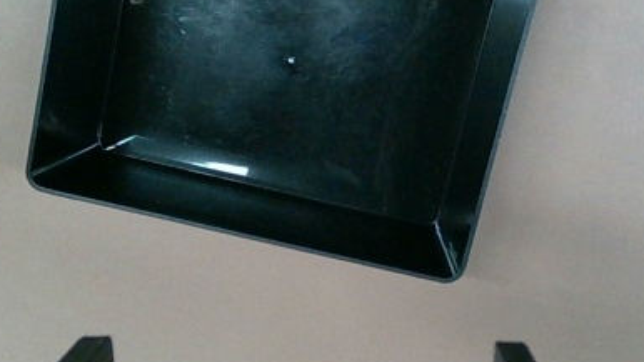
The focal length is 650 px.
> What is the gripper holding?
Nothing
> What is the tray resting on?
A pale pinkish-beige surface
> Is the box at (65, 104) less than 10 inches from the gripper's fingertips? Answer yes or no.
No
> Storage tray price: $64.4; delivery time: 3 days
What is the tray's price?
$64.4
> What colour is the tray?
Black
